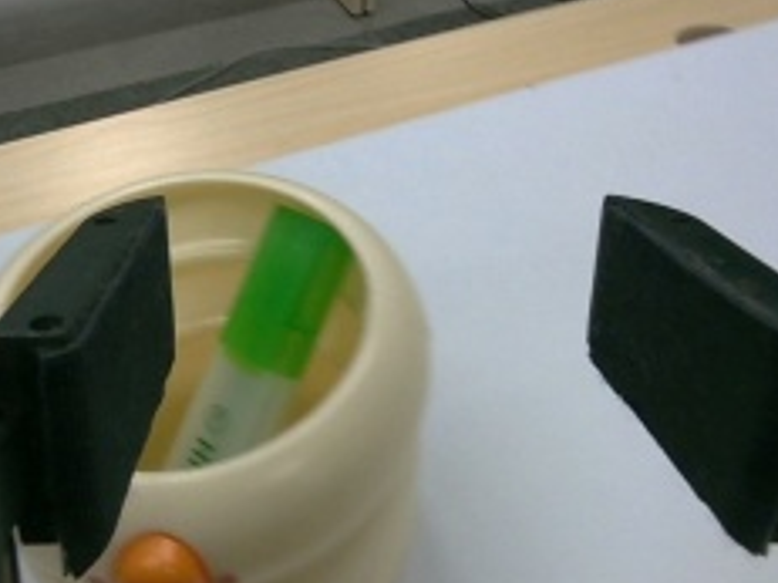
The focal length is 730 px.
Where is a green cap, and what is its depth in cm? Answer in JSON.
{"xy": [284, 298], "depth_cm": 17.4}
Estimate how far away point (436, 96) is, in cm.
42.1
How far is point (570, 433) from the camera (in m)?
0.235
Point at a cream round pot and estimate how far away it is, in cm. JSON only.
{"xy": [351, 449], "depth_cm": 13.4}
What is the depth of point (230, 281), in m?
0.201
